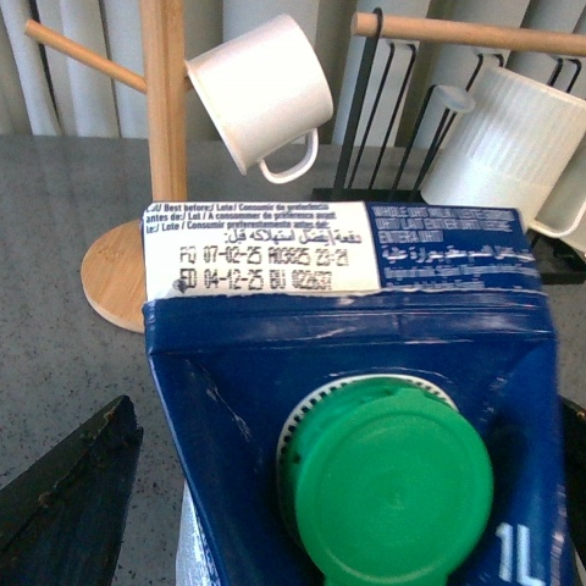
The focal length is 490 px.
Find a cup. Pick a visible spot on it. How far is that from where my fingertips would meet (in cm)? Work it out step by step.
Where the fingertips would meet: pixel (330, 403), depth ≈ 10.2 cm
Cup: pixel (261, 88), depth ≈ 26.0 cm
Forward = object depth − fingertip depth = 26.0 − 10.2 = 15.8 cm
Right of the fingertips ≈ -2.3 cm
Down from the fingertips ≈ -13.5 cm
Straight-line distance = √(forward² + right² + down²) = √(15.8² + (-2.3)² + (-13.5)²) = 20.9 cm
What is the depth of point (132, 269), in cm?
34.5
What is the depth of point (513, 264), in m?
0.080
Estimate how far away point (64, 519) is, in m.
0.071
